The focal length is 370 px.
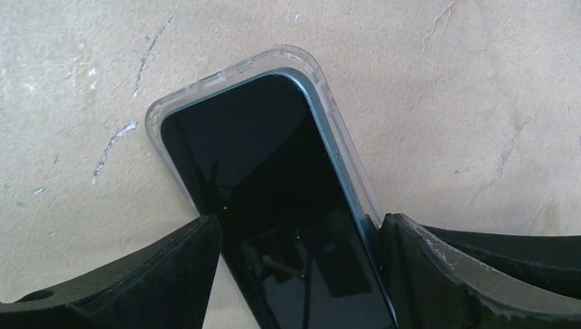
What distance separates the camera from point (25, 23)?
0.470 feet

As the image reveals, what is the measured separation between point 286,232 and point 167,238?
4.9cm

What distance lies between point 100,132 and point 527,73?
0.23 m

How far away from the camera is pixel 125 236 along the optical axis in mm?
169

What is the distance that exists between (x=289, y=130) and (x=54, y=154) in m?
0.10

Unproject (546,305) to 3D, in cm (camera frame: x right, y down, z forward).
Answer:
(4.1, 2.3, 5.7)

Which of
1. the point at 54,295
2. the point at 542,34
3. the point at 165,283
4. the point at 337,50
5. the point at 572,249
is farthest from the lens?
the point at 542,34

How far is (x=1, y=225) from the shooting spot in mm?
156

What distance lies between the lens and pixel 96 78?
0.15 metres

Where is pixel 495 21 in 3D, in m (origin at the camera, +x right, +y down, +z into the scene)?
(0.114, -0.079, 0.196)

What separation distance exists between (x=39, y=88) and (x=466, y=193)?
21.6 cm

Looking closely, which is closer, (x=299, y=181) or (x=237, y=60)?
(x=299, y=181)

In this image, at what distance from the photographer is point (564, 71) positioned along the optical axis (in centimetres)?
21.7

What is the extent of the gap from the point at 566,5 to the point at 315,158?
19.6cm

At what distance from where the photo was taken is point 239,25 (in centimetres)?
16.3

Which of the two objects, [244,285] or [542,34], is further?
[542,34]

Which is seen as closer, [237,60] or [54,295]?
[54,295]

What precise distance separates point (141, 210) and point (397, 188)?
0.13 metres

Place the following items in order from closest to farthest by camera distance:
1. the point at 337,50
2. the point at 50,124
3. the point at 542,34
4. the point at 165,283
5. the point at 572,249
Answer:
the point at 165,283 < the point at 572,249 < the point at 50,124 < the point at 337,50 < the point at 542,34

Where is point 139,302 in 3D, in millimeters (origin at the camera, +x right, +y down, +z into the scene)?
(-33, 31, 86)

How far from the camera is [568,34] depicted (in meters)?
0.21

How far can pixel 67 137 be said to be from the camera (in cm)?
15.5

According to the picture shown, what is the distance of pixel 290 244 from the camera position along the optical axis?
0.15 meters
